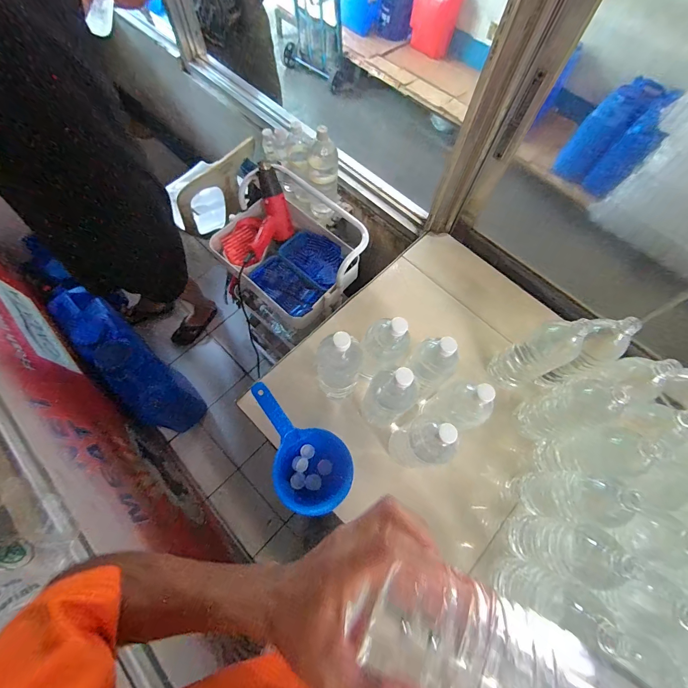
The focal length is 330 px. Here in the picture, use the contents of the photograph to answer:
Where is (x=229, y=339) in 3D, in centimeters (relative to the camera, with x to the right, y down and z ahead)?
(-58.1, -2.1, 167.0)

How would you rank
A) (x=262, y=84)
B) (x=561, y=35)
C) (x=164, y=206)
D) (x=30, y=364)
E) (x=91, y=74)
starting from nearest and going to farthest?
1. (x=561, y=35)
2. (x=30, y=364)
3. (x=91, y=74)
4. (x=164, y=206)
5. (x=262, y=84)

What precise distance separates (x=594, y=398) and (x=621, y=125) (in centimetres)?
204.7

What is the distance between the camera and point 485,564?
2.173 feet

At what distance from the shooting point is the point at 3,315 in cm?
90.4

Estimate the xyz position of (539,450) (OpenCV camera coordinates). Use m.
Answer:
(0.426, 0.232, 0.721)

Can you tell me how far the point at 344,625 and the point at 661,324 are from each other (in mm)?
1116

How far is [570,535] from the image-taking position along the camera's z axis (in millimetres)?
558

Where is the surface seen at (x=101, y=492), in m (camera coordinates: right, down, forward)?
(-0.563, 0.343, 0.766)

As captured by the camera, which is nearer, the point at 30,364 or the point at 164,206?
the point at 30,364

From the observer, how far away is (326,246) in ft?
3.461

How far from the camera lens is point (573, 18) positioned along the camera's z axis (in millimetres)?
545

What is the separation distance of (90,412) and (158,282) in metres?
0.742

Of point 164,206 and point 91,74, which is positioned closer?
point 91,74

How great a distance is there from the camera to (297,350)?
0.834 m

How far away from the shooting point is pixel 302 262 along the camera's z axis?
1034mm

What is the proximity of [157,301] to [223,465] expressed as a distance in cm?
83.6

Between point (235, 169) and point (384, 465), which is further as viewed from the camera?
point (235, 169)

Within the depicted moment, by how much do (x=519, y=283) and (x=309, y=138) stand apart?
0.730 meters

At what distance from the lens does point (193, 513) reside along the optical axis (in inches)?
44.33

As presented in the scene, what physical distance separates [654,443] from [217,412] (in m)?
1.515

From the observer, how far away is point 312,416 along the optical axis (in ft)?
2.629

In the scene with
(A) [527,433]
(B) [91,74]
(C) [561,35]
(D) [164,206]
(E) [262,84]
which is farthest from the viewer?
(E) [262,84]
